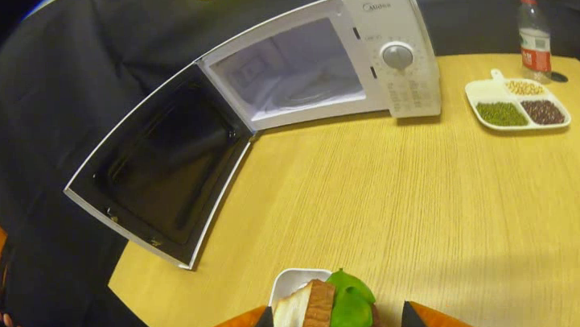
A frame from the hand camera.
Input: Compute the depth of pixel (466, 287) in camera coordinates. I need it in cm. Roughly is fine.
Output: Roughly 16 cm.
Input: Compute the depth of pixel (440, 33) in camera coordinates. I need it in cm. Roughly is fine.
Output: Roughly 49 cm.
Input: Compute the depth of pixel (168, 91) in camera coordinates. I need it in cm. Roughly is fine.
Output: Roughly 39 cm.
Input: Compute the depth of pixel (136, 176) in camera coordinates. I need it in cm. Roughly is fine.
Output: Roughly 31 cm.
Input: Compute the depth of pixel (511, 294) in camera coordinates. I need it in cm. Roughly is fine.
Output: Roughly 13 cm.
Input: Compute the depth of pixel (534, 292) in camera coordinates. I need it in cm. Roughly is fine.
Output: Roughly 12 cm.
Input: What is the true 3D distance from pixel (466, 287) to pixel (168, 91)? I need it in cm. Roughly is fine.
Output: My estimate is 50 cm.
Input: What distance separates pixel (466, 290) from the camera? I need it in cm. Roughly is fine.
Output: The depth is 16 cm.
